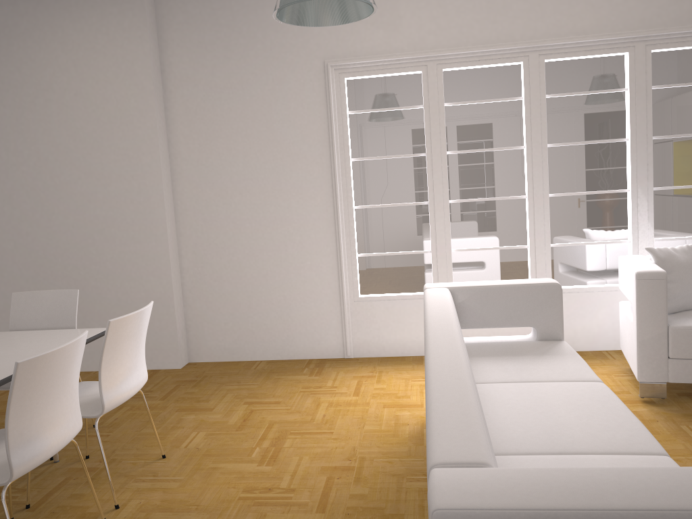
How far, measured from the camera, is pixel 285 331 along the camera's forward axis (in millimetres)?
5254

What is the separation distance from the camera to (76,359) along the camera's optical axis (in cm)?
259

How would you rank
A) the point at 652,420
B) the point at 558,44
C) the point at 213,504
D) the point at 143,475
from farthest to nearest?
1. the point at 558,44
2. the point at 652,420
3. the point at 143,475
4. the point at 213,504

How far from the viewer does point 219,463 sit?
3332 mm

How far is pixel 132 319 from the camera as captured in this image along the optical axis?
3.02m

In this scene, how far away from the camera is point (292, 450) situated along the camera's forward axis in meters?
3.44

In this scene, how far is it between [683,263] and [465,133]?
189cm

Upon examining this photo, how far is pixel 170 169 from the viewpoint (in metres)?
5.22

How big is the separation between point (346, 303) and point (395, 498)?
2.41 m

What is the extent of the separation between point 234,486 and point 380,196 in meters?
2.74

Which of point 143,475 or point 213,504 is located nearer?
point 213,504

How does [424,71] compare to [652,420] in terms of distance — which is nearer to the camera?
[652,420]

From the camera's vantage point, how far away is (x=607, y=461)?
6.53 ft

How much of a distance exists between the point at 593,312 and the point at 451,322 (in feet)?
9.05

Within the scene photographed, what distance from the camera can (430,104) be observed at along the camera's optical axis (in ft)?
16.0

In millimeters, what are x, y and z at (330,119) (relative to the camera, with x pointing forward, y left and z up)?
(4986, 127, 1057)

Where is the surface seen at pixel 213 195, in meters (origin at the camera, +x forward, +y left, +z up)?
(5.20, 1.15, 0.45)

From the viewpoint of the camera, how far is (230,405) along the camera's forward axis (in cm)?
424

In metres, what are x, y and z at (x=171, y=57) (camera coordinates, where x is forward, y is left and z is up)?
(5.11, 1.49, 1.62)

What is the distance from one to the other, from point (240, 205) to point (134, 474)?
250 centimetres

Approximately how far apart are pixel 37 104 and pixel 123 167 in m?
0.93

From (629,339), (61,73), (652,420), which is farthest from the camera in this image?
(61,73)
